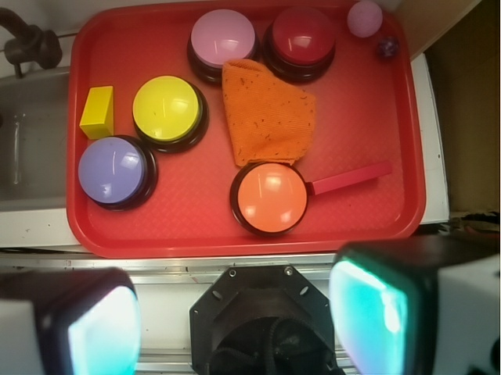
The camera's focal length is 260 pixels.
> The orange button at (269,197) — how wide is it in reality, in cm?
8.2 cm
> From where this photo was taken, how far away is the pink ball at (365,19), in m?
0.289 m
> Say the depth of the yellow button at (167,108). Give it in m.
0.265 m
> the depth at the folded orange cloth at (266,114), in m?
0.269 m
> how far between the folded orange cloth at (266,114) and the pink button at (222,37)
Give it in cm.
10.0 cm
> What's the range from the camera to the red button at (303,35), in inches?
11.0 in
